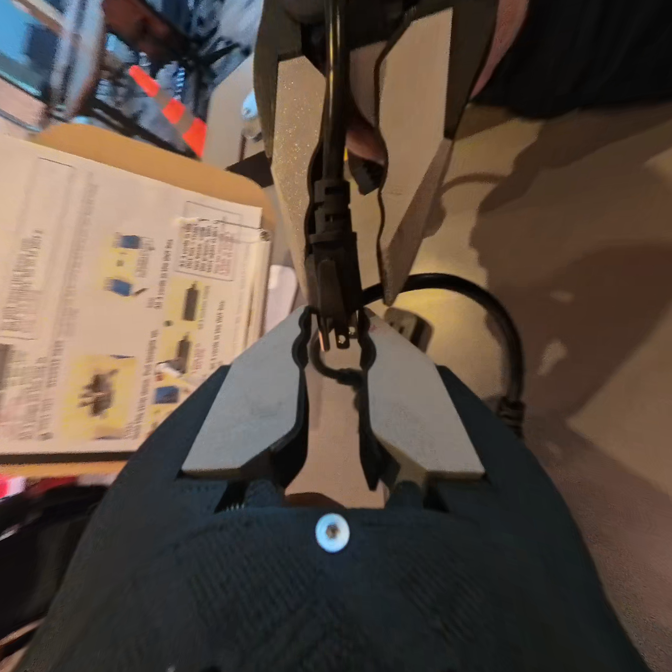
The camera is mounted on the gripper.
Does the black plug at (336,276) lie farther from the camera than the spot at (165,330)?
no
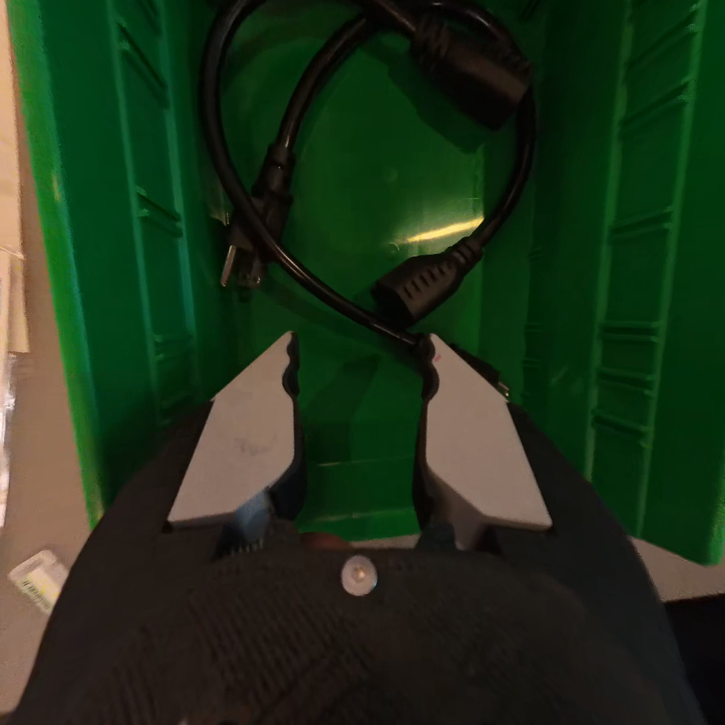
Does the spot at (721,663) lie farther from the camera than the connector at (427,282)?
yes
